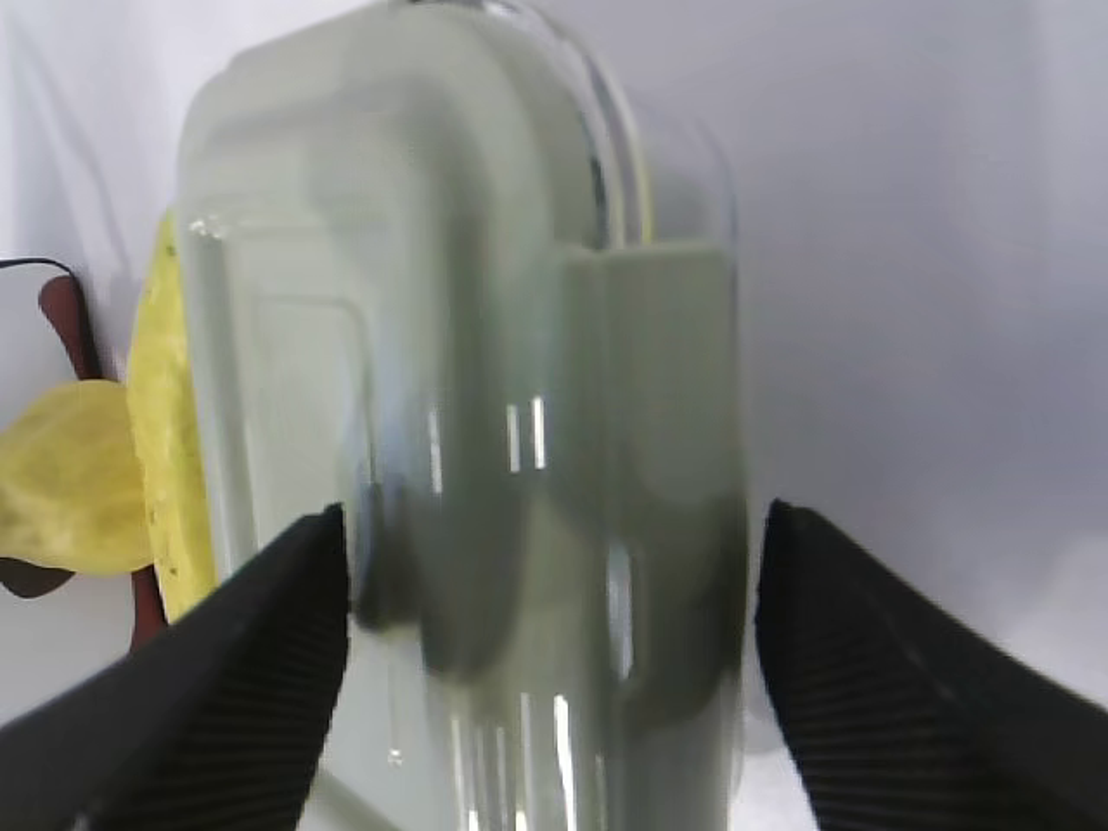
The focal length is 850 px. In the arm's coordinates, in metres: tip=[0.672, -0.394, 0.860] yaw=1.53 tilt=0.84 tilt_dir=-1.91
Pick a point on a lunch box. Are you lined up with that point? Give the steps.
Lunch box: pixel (470, 418)
Going straight down, the gripper lands at: (549, 563)
Gap right in the image ≈ 0.003 m
Gap up in the image ≈ 0.024 m
Image right, in the arm's axes = (cos(yaw), sin(yaw)) = (cos(1.53), sin(1.53)) = (0.041, 0.999)
Image up, in the arm's axes = (-sin(yaw), cos(yaw)) = (-0.999, 0.041)
Move = gap right × image right + gap up × image up = 0.003 × (0.041, 0.999) + 0.024 × (-0.999, 0.041) = (-0.024, 0.004) m
Goal = tip + move = (0.672, -0.394) + (-0.024, 0.004) = (0.648, -0.390) m
Distance to move = √((-0.024)² + 0.004²) = 0.024 m
Lined up (within 0.02 m)? 0.024 ≥ 0.02, so no
